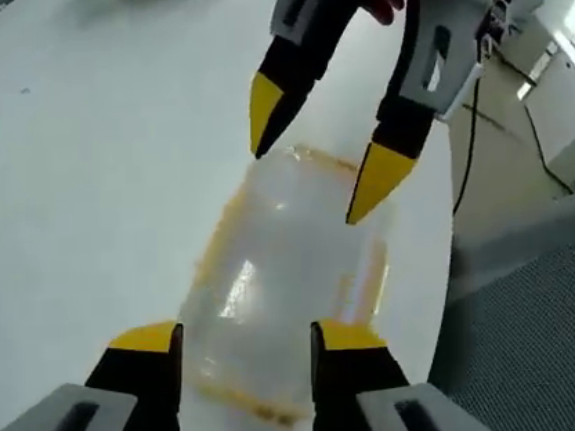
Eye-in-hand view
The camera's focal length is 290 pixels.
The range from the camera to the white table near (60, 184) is 0.24 m.
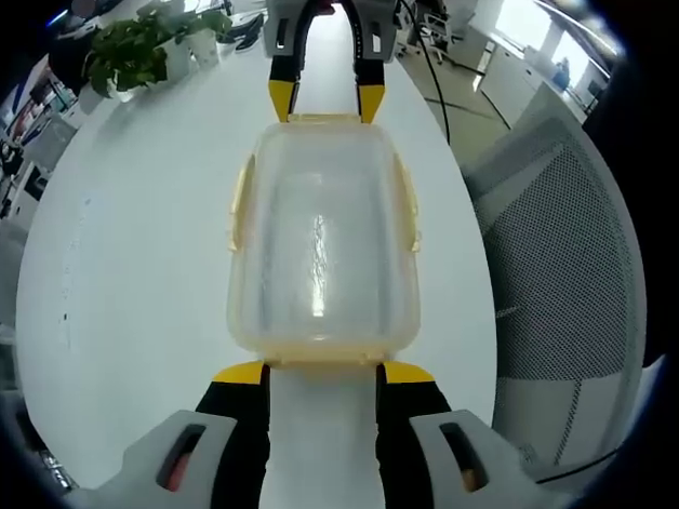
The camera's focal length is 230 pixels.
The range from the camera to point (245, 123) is 0.26 m.
